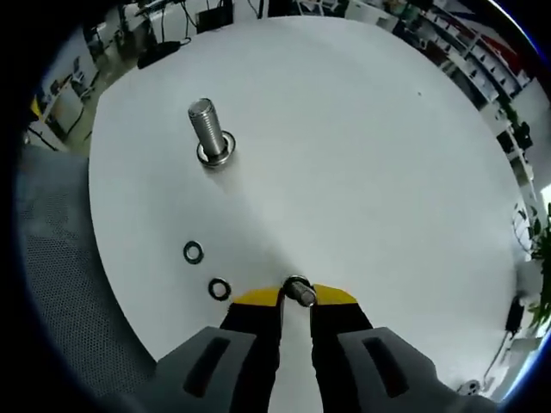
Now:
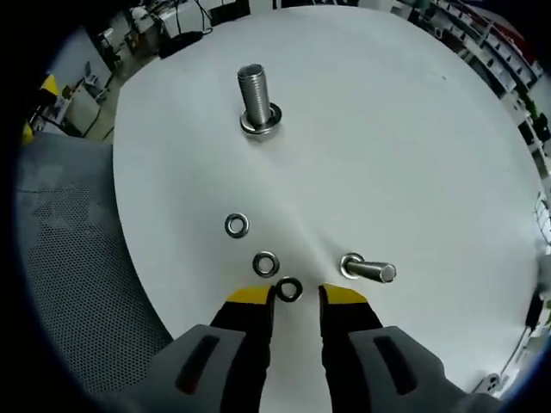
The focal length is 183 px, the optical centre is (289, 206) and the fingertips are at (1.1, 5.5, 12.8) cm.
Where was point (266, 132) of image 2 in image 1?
[221, 163]
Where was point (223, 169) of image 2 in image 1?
[182, 197]
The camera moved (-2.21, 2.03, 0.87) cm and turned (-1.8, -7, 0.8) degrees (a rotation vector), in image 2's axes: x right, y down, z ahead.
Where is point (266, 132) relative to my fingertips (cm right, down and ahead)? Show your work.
Match in image 1: (221, 163)
Lens distortion: too large to triangulate
Depth by eye ≈ 14.1 cm
Right of the camera ≈ -1.9 cm
Down from the camera ≈ -6.0 cm
Offset = (right, down, depth) − fingertips = (-1.9, -6.0, 14.1) − (1.1, 5.5, 12.8) = (-3.0, -11.5, 1.3) cm
Would the fingertips close on that exact spot? no
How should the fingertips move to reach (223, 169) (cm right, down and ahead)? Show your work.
Match in image 1: (182, 197)
Lens distortion: too large to triangulate
Depth by eye ≈ 14.7 cm
Right of the camera ≈ -5.7 cm
Down from the camera ≈ -3.2 cm
Offset = (right, down, depth) − fingertips = (-5.7, -3.2, 14.7) − (1.1, 5.5, 12.8) = (-6.8, -8.7, 1.9) cm
Would the fingertips close on that exact spot? no
